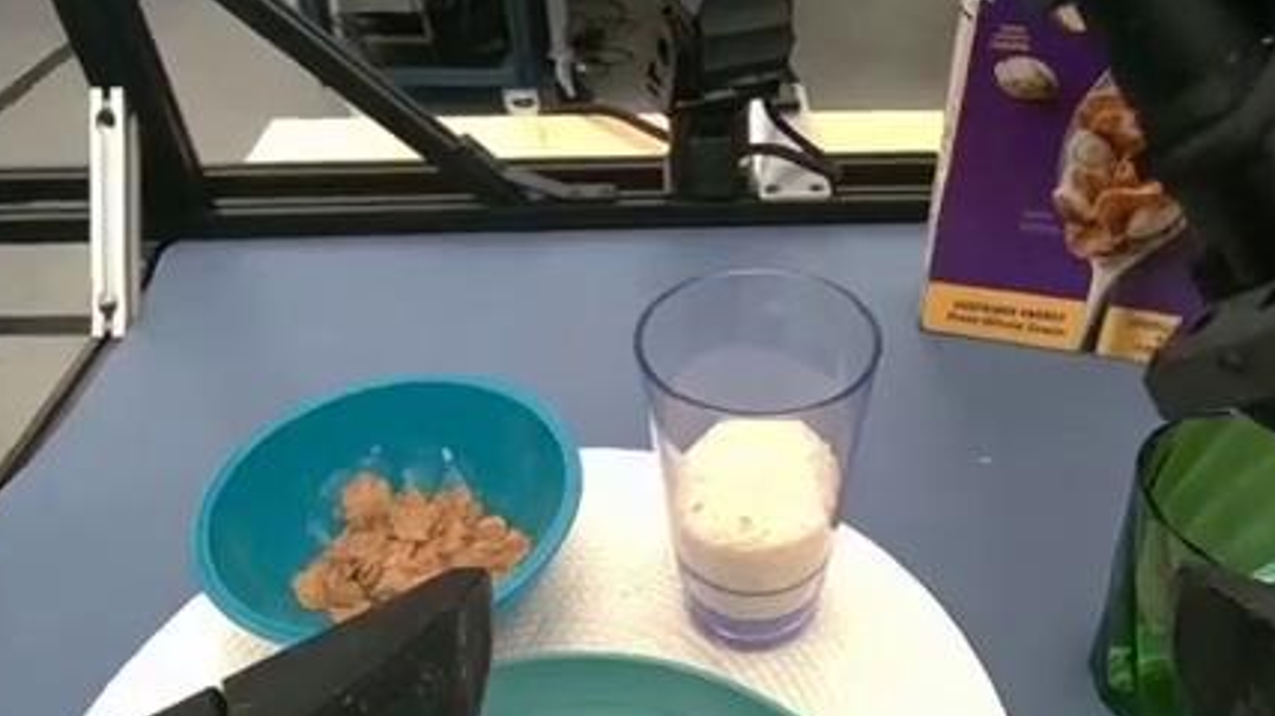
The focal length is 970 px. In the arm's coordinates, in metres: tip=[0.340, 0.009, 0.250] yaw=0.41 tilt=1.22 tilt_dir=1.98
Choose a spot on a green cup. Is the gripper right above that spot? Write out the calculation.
Green cup: pixel (1243, 505)
Going straight down, the gripper lands: below the image
Offset right in the image ~ 0.183 m
Offset up in the image ~ 0.190 m
Image right, in the arm's axes = (cos(yaw), sin(yaw)) = (cos(0.41), sin(0.41)) = (0.917, 0.399)
Image up, in the arm's axes = (-sin(yaw), cos(yaw)) = (-0.399, 0.917)
Move = offset right * image right + offset up * image up = 0.183 * (0.917, 0.399) + 0.190 * (-0.399, 0.917) = (0.092, 0.247) m
New position = tip + move = (0.340, 0.009) + (0.092, 0.247) = (0.432, 0.256) m
Distance to move = sqrt(0.092**2 + 0.247**2) = 0.264 m
Lined up (within 0.02 m)? 0.264 >= 0.02, so no
